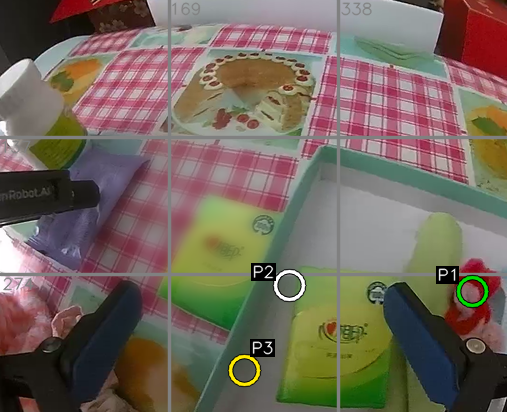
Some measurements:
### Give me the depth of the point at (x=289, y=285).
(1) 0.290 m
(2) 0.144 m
(2) 0.144 m

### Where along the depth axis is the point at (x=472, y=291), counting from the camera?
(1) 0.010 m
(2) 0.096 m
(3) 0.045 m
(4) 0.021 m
(2) 0.096 m

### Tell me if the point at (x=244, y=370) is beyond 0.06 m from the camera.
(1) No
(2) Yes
(2) Yes

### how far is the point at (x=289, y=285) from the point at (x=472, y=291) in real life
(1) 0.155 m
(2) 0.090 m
(2) 0.090 m

